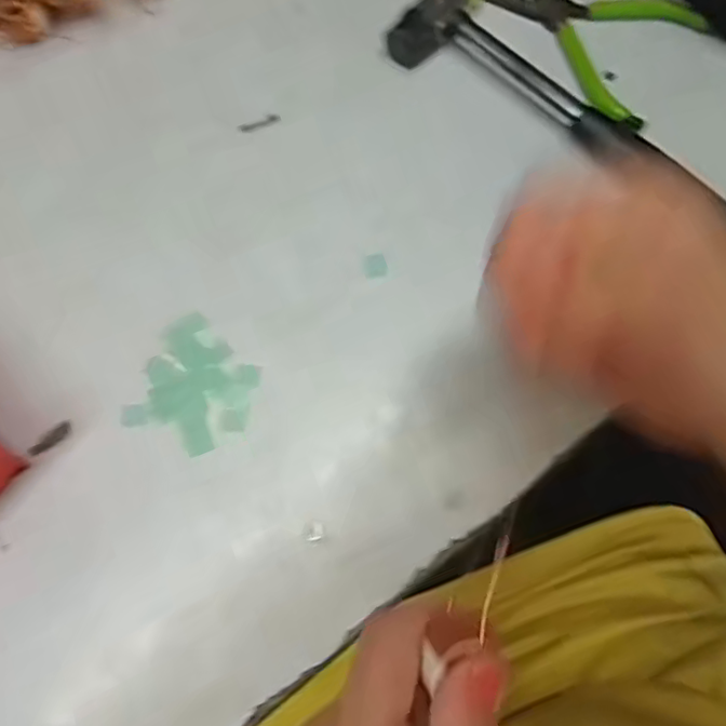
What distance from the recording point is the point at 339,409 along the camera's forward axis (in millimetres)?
284

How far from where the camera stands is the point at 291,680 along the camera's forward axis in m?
0.262

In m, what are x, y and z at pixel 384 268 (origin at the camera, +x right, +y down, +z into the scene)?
(0.010, -0.046, 0.299)

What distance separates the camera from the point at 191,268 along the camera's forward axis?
298 millimetres

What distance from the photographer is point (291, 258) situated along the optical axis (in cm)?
29.8

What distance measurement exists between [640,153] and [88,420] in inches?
11.24

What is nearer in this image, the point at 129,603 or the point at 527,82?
the point at 129,603

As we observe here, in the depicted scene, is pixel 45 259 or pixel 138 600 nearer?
pixel 138 600

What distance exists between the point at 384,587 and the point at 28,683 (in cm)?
16.1

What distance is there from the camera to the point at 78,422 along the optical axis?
0.282 m

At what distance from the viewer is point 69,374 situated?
28.5cm

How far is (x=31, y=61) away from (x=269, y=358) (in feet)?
0.719

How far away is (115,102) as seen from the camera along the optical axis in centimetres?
32.7

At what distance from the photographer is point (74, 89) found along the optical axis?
327 millimetres

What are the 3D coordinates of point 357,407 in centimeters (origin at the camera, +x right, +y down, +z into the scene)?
(-0.3, 2.0, 28.4)

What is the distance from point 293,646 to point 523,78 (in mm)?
287

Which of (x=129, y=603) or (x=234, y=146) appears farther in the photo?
(x=234, y=146)

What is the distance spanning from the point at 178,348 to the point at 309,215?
9.0 centimetres

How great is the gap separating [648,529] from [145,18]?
1.449 feet

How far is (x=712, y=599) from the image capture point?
0.417 m

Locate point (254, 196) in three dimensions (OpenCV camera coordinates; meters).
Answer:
(-0.054, -0.084, 0.301)
